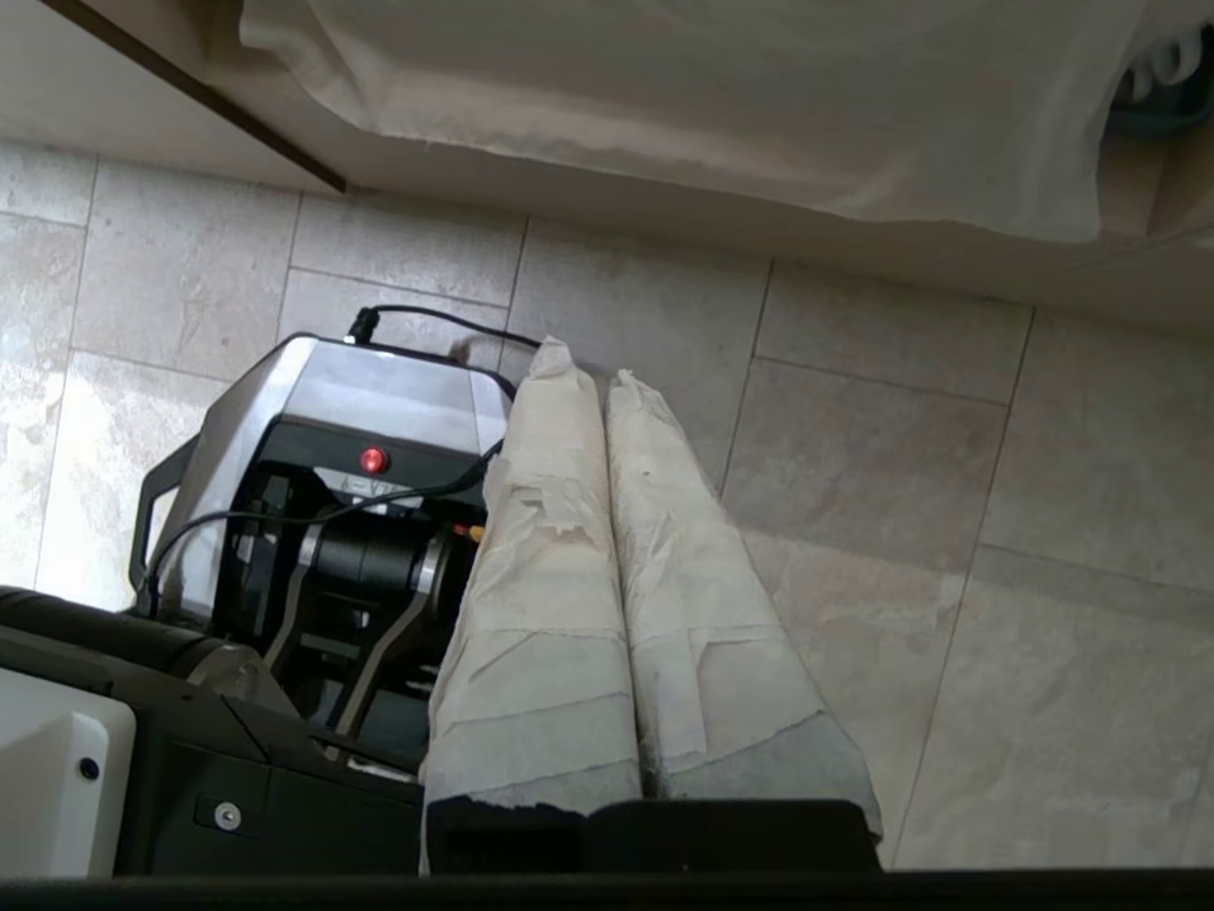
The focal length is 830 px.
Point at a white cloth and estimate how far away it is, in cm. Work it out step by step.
Location: (855, 107)
Edge pixels: (346, 119), (1104, 119)
Size in pixels = 1104 - 346 = 758 px
True size: about 59.1 cm
Depth = focal length * true size / size in pixels = 830 * 59.1 / 758 = 64.7 cm
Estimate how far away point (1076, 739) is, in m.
1.081
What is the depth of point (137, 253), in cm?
122.6
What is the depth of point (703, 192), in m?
0.745
